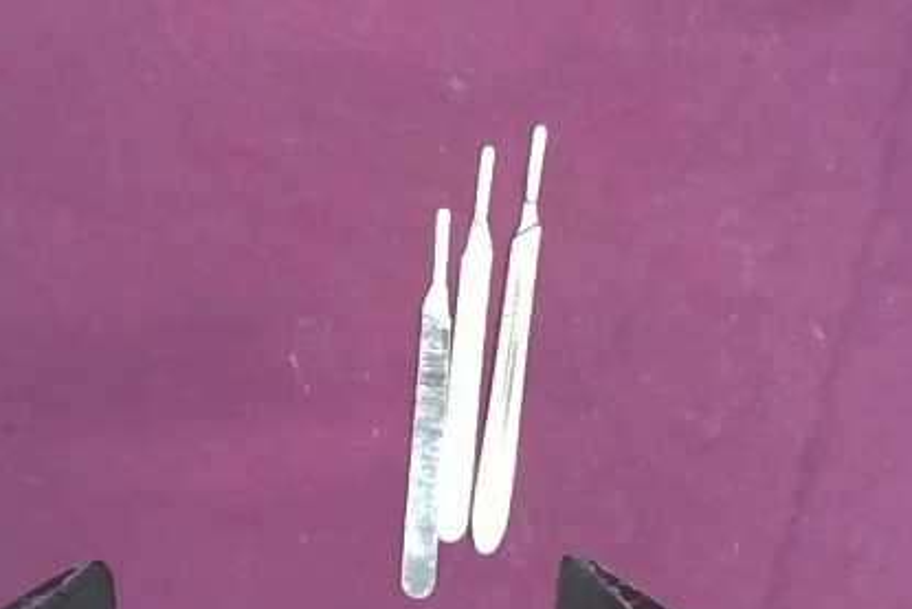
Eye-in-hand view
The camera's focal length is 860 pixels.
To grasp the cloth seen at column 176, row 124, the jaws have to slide left.
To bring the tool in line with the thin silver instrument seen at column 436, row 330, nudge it right.
